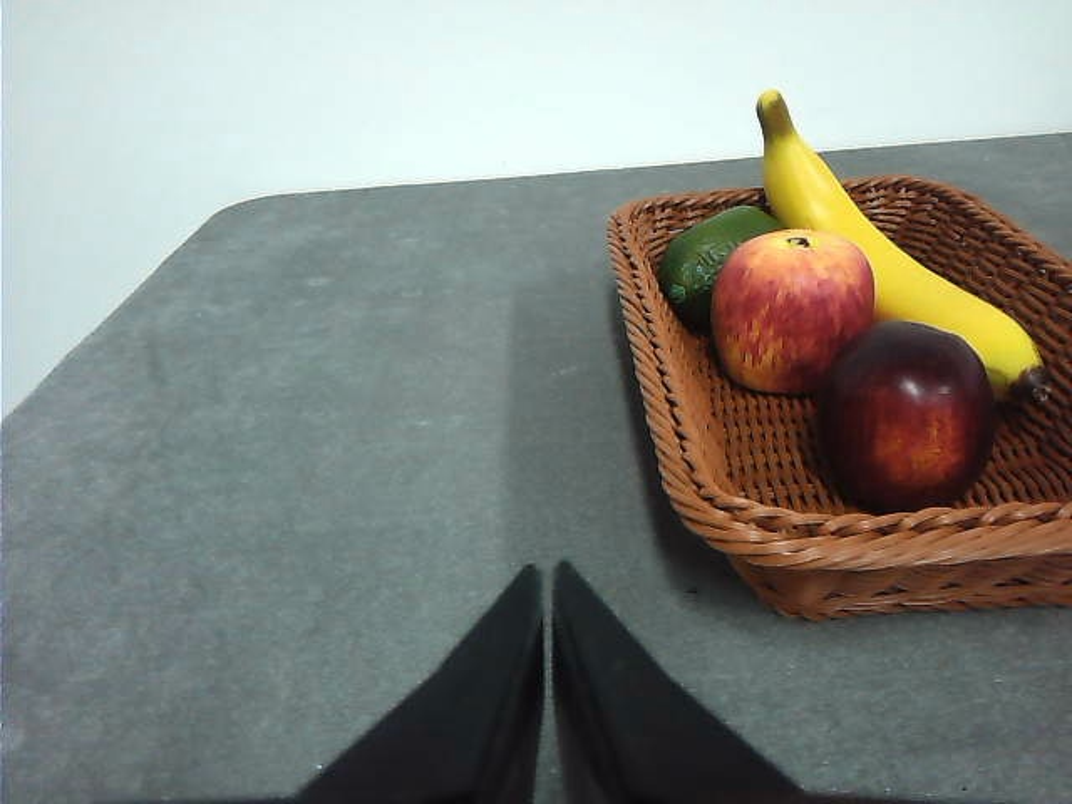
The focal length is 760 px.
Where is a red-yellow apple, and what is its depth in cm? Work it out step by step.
Position in the image: (794, 288)
Opposite edges: (793, 230), (793, 392)
Size in pixels = 392 - 230 = 162 px
Physical size ≈ 7.2 cm
Distance = focal length × physical size / size in pixels = 760 × 7.2 / 162 = 33.8 cm
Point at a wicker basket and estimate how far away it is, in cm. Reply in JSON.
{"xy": [739, 511], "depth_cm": 21.3}
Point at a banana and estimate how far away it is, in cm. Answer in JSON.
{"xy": [806, 193], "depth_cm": 39.2}
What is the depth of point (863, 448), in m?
0.272
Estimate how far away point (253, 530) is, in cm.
31.3
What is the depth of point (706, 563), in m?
0.281
